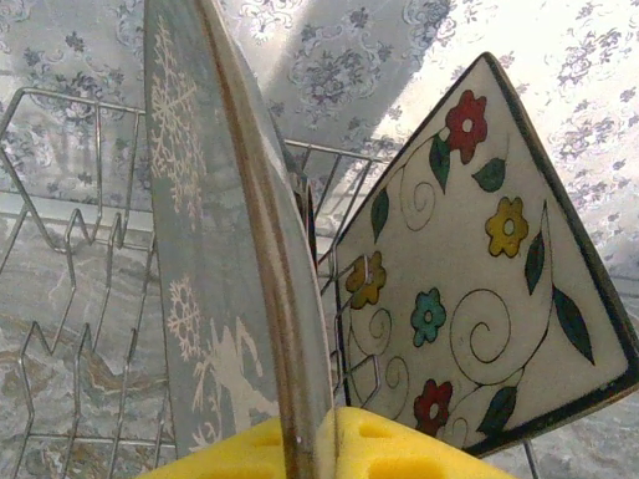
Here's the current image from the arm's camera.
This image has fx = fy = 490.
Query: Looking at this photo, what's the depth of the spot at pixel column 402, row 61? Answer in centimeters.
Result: I'd estimate 34.9 centimeters.
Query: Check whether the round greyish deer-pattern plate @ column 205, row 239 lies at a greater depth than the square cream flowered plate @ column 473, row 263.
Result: no
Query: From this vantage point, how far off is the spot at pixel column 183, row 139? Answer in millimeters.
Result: It's roughly 147 millimeters from the lens.
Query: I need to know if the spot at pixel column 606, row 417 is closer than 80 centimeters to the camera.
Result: yes
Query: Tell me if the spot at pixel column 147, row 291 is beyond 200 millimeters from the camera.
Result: yes
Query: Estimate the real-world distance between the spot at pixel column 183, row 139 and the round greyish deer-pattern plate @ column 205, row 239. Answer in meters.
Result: The distance is about 0.031 meters.
